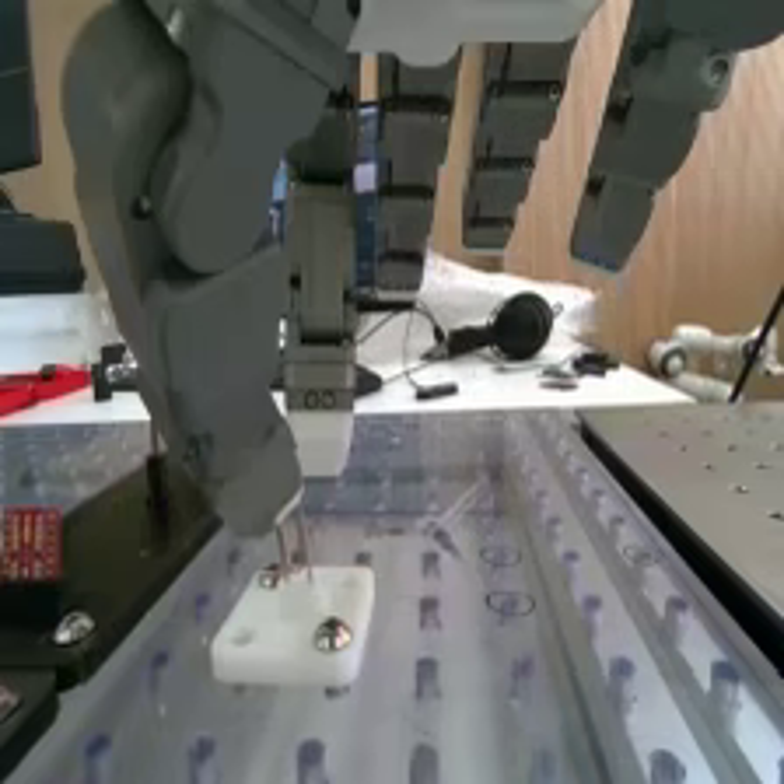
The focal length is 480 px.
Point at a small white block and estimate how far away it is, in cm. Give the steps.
Position in the image: (292, 628)
Edge pixels: (226, 622), (366, 628)
Apparent size = √((366 − 226)² + (628 − 622)²) = 140 px
Real size ≈ 4.0 cm
Depth = focal length × real size ÷ apparent size = 480 × 4.0 ÷ 140 = 13.7 cm
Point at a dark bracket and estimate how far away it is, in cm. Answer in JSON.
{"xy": [113, 568], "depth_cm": 16.6}
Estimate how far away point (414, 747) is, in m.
0.105
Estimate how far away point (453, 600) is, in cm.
15.2
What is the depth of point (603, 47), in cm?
228.1
